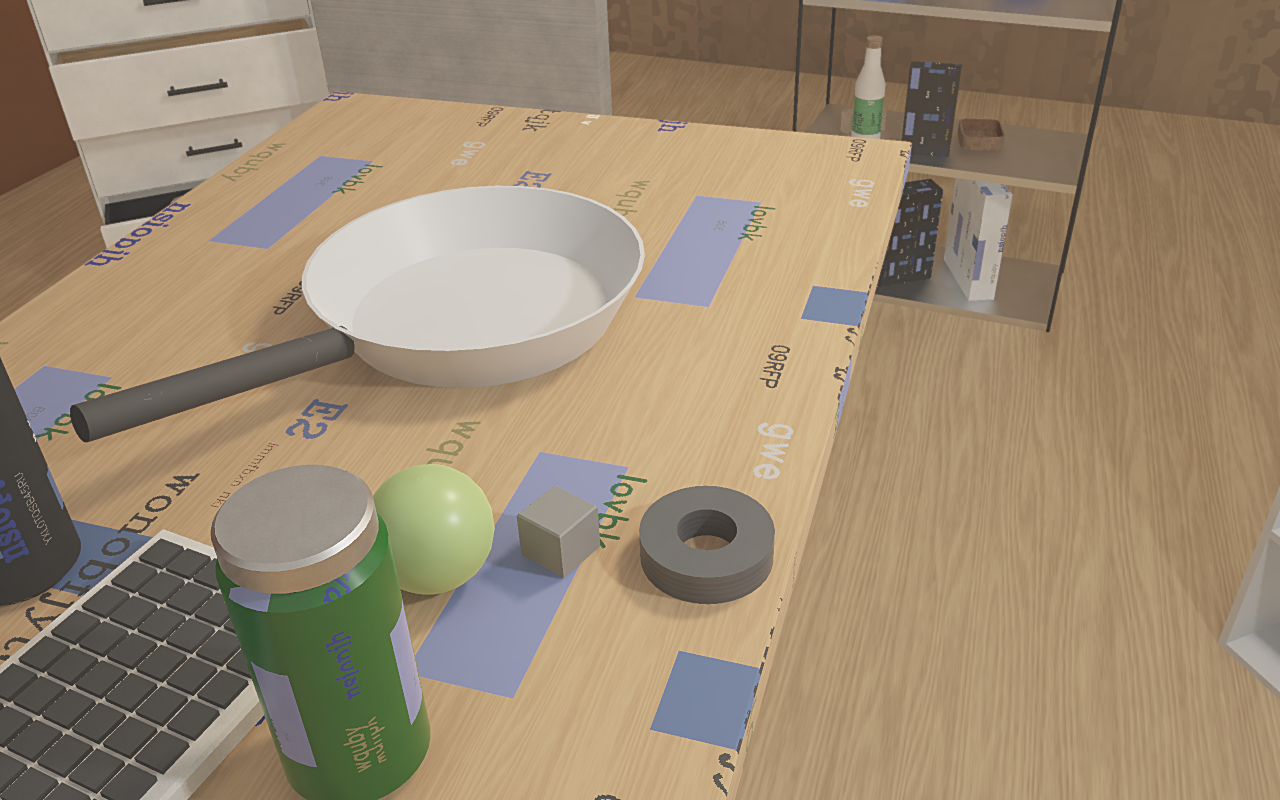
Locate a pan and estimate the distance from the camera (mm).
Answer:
[430,299], 825 mm

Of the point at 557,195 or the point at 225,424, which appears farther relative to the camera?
the point at 557,195

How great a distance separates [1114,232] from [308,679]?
8.766 ft

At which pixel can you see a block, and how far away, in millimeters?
[558,531], 575 millimeters

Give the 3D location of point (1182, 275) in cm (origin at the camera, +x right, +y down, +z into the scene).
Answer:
(123.4, -28.3, 253.5)

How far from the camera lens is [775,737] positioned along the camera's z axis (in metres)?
1.543

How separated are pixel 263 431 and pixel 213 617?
0.585ft

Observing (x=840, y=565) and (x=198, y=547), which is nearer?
(x=198, y=547)

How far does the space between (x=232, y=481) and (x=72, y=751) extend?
20.5 centimetres

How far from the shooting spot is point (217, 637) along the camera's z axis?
1.773 feet

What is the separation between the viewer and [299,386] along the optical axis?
744 mm

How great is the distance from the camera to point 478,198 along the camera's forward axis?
0.884 metres

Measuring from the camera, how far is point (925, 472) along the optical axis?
199.7 cm

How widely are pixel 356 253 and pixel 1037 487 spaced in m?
1.465

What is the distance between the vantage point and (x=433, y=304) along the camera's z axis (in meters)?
0.818

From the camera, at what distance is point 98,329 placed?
81.2cm

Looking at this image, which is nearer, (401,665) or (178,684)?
(401,665)

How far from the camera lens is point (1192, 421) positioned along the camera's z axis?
2.094 metres

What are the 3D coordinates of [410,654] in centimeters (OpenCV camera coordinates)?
(-9.6, 10.7, 46.7)
